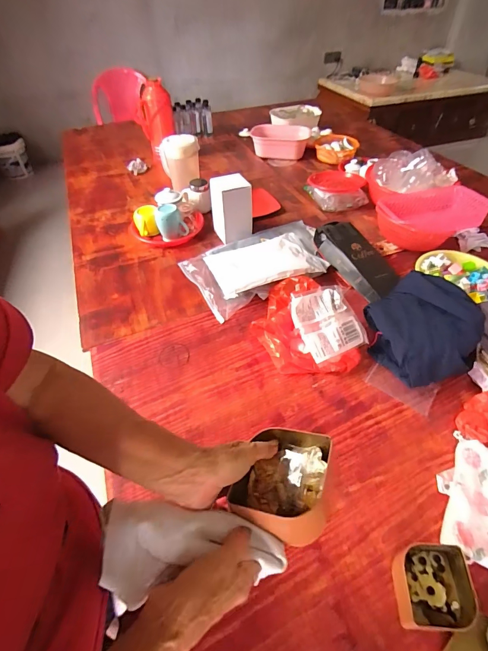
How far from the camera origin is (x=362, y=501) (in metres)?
0.660

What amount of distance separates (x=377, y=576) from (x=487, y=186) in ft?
5.436

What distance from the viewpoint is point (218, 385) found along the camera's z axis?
0.820 m

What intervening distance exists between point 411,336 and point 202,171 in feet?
4.226

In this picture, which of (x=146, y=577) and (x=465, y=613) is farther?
(x=465, y=613)

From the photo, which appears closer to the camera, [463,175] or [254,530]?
[254,530]

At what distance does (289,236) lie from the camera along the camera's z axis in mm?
1130

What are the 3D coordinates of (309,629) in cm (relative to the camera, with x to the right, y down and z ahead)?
(10.0, 44.3, 55.9)

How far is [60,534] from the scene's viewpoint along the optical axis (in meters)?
0.326

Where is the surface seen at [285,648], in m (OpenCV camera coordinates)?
(0.063, 0.460, 0.549)

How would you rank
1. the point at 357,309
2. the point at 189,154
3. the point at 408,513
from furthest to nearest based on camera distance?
the point at 189,154, the point at 357,309, the point at 408,513

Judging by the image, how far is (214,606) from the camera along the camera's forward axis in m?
0.313

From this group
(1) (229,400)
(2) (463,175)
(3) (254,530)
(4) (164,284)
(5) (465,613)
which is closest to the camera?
(3) (254,530)

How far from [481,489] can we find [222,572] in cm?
55.7

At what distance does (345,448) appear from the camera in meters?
0.718

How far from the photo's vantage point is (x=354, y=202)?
1295 mm

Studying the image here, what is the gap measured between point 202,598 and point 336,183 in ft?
4.652

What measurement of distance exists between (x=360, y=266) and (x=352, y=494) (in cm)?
60.2

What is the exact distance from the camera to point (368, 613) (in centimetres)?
56.3

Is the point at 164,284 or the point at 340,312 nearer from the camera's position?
the point at 340,312

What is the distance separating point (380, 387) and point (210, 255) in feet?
2.083

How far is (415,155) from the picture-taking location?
48.42 inches

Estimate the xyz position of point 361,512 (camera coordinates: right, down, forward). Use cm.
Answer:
(21.4, 32.6, 64.7)
